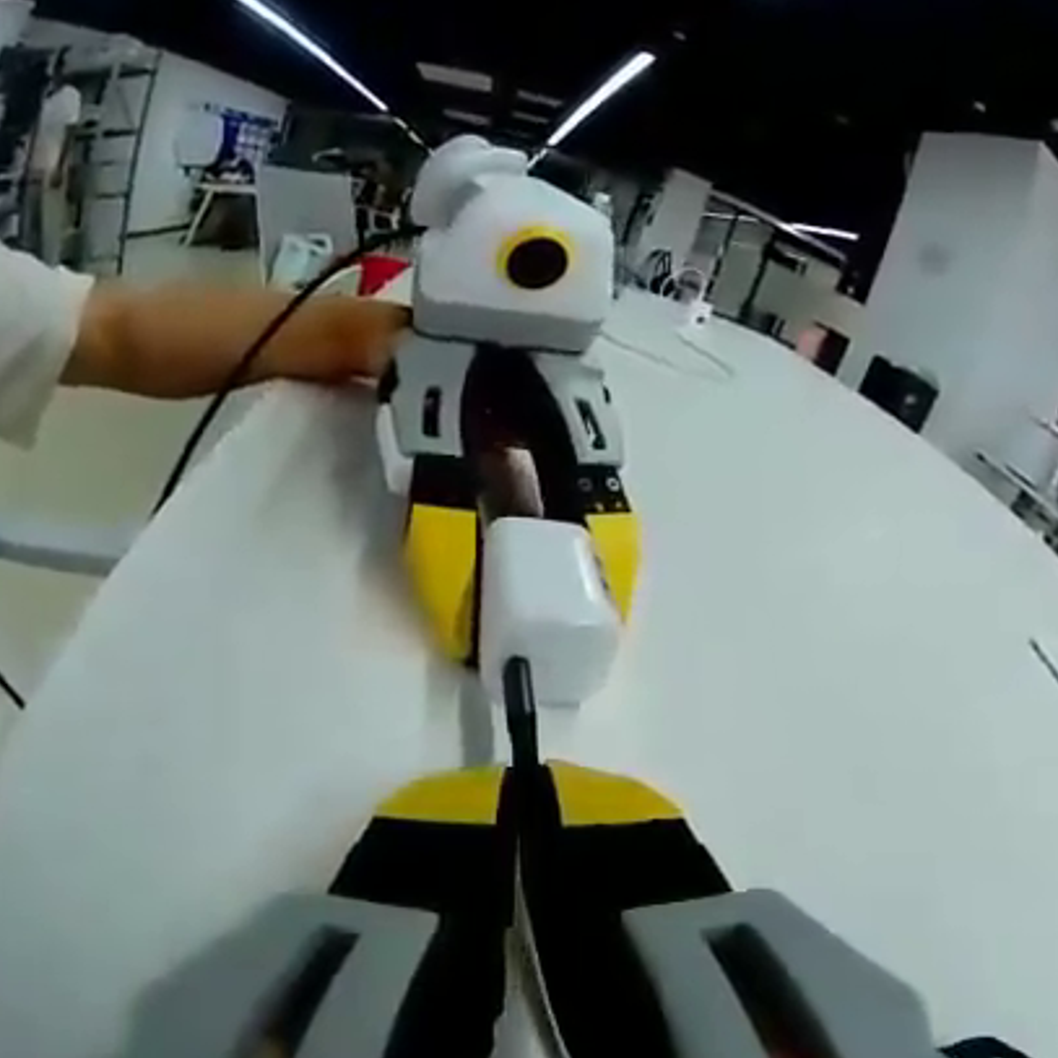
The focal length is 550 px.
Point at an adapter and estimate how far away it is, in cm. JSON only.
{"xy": [549, 612], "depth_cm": 14.9}
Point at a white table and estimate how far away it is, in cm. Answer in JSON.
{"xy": [887, 648], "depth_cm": 24.2}
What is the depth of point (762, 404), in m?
0.66
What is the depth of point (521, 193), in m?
0.19
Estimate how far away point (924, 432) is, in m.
2.34
